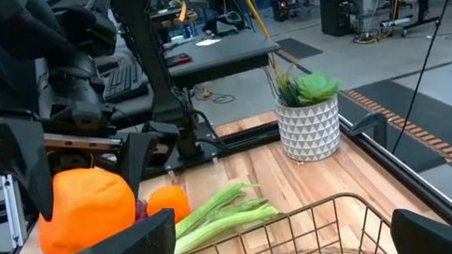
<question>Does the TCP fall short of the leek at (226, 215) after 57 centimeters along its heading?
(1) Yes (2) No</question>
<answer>2</answer>
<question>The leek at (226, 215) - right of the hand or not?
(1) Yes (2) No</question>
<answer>2</answer>
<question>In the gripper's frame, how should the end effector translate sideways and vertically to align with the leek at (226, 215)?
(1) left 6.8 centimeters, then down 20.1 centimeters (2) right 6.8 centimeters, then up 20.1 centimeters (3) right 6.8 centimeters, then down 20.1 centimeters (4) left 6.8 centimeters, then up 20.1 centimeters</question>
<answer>1</answer>
